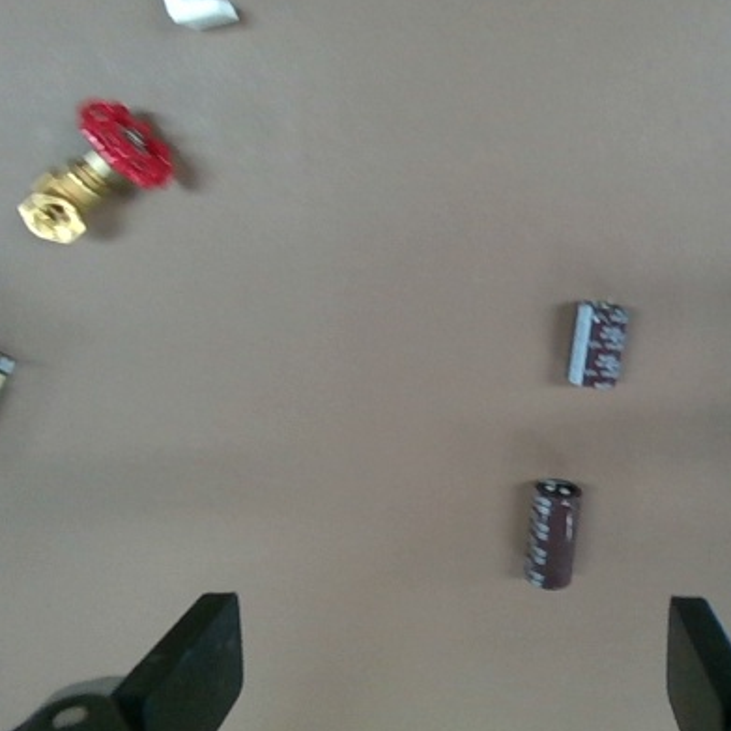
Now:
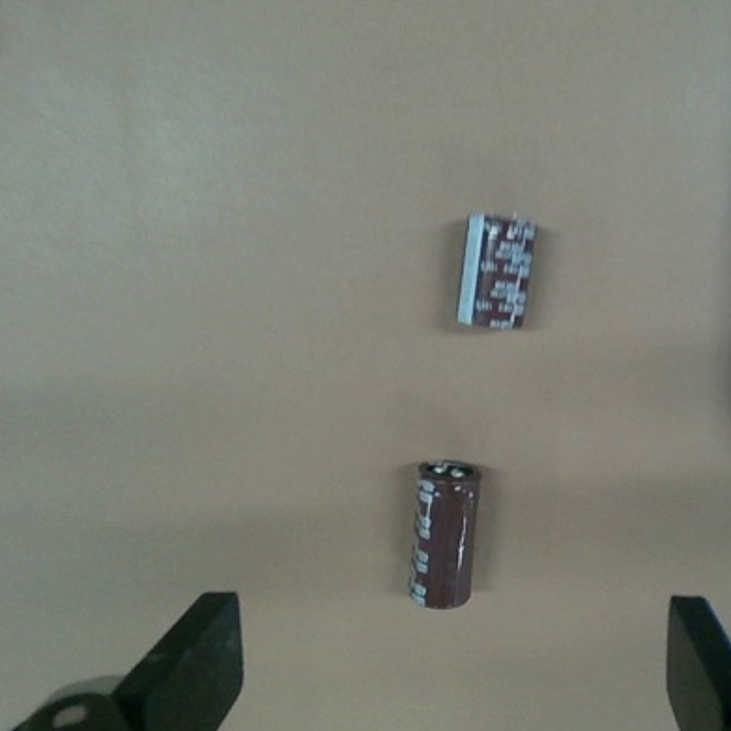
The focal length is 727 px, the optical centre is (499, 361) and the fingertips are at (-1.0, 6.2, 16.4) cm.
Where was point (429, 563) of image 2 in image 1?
[545, 558]
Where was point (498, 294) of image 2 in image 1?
[601, 364]
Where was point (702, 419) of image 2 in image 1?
out of view
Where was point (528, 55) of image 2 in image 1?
[621, 177]
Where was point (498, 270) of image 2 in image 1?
[601, 346]
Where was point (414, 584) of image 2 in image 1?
[531, 571]
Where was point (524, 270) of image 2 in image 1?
[620, 346]
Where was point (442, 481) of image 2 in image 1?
[554, 498]
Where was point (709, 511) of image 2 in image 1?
out of view
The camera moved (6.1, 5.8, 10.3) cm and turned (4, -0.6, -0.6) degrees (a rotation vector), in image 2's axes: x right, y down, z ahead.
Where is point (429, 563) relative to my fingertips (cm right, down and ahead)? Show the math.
Match in image 1: (545, 558)
Lens distortion: small
Corrected for the turn = (545, 558) rotated by (-4, 0.6, 0.6) degrees = (551, 614)
Disparity in x = 551 - 429 = 122 px
Pixels from centre = 551 - 499 = 52 px
Depth = (focal length * move right - pixels from centre * move ahead) / disparity = (727 * 6.1 - 52 * 10.3) / 122 = (4434.7 - 535.6) / 122 = 3899.1 / 122 = 32.0 cm
Right of the camera = (x - centre x) * depth / focal length = (429 - 499) * 32.0 / 727 = -3.1 cm
Down from the camera = (y - centre y) * depth / focal length = (563 - 361) * 32.0 / 727 = 8.9 cm
Offset = (right, down, depth) - fingertips = (-3.1, 8.9, 32.0) - (-1.0, 6.2, 16.4) = (-2.1, 2.7, 15.6) cm
Would the fingertips close on that exact spot? no
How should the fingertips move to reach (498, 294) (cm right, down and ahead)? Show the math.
Match in image 1: (601, 364)
Lens distortion: small
Corrected for the turn = (601, 364) rotated by (-4, 0.6, 0.6) degrees = (609, 416)
Disparity in y = 416 - 294 = 122 px
Pixels from centre = 416 - 361 = 55 px
Depth = (focal length * move down - pixels from centre * move ahead) / disparity = (727 * 5.8 - 55 * 10.3) / 122 = (4216.6 - 566.5) / 122 = 3650.1 / 122 = 29.9 cm
Right of the camera = (x - centre x) * depth / focal length = (498 - 499) * 29.9 / 727 = 0.0 cm
Down from the camera = (y - centre y) * depth / focal length = (294 - 361) * 29.9 / 727 = -2.8 cm
Offset = (right, down, depth) - fingertips = (0.0, -2.8, 29.9) - (-1.0, 6.2, 16.4) = (1.0, -9.0, 13.5) cm
Would the fingertips close on that exact spot? no
